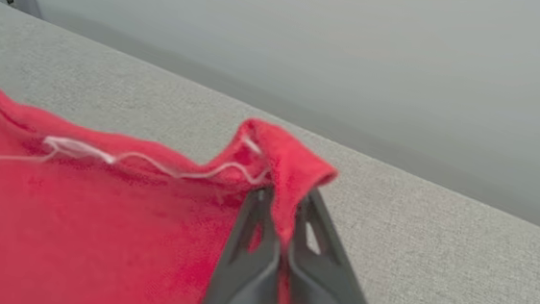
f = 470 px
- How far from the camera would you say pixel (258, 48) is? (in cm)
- 66.3 centimetres from the camera.
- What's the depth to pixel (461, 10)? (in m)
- Roughly 0.483 metres from the viewpoint.
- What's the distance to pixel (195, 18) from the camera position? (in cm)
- Somewhere near 68.3 centimetres.
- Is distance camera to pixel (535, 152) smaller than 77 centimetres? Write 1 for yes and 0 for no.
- 1
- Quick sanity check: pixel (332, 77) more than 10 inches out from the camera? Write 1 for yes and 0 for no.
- 1
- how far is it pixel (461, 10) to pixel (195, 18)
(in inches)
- 14.5 inches or so.
